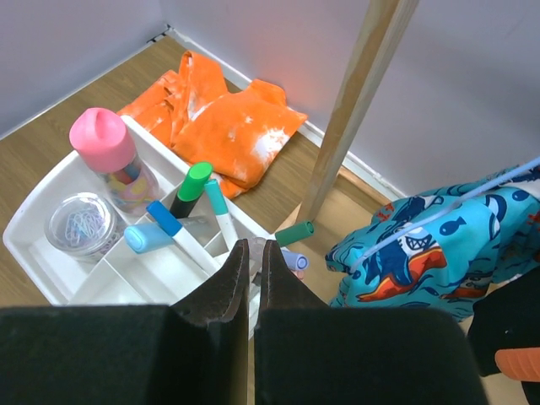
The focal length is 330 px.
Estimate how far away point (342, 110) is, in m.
0.269
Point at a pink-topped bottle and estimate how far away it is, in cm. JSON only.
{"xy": [99, 137], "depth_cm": 24.6}
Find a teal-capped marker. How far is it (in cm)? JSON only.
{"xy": [300, 231], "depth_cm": 24.8}
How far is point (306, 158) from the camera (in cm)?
64.1
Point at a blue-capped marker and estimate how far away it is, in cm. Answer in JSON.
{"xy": [213, 189], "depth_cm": 27.5}
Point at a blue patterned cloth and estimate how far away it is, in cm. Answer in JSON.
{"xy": [441, 266], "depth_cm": 23.7}
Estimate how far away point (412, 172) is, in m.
0.589
